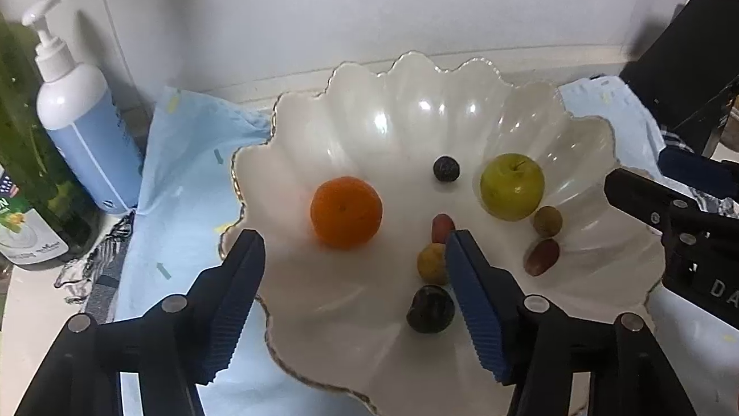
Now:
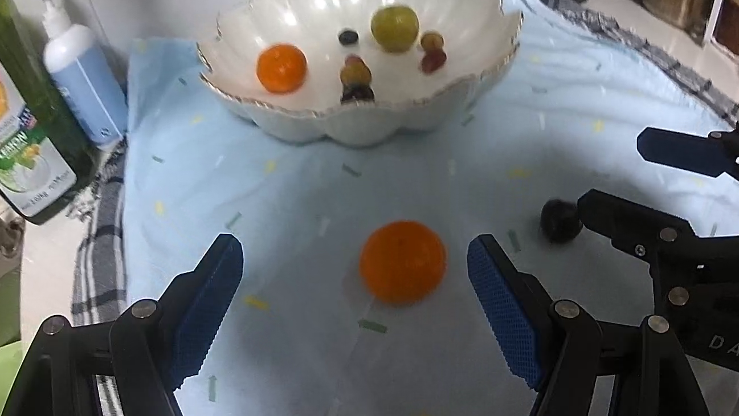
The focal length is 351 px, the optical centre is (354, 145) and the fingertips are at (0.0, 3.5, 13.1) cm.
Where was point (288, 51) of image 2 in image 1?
[358, 192]
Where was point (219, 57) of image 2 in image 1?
[263, 180]
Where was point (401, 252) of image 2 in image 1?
out of view
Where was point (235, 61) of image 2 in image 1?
[286, 179]
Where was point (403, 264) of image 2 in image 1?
out of view
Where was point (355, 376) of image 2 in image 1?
out of view
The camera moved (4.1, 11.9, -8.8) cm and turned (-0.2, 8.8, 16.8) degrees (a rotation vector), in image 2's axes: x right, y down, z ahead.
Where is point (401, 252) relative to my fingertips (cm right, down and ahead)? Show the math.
Same point in image 1: out of view, so can't triangulate
Depth ≈ 16.7 cm
Right of the camera ≈ 2.3 cm
Down from the camera ≈ 5.3 cm
From the fingertips = (right, down, depth) - fingertips = (2.3, 5.3, 16.7) - (0.0, 3.5, 13.1) = (2.3, 1.8, 3.6) cm
Between the fingers? no
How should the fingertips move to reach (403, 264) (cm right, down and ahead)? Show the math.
Same point in image 1: out of view, so can't triangulate
Depth ≈ 16.3 cm
Right of the camera ≈ 2.4 cm
Down from the camera ≈ 5.8 cm
From the fingertips = (right, down, depth) - fingertips = (2.4, 5.8, 16.3) - (0.0, 3.5, 13.1) = (2.4, 2.3, 3.2) cm
Between the fingers? no
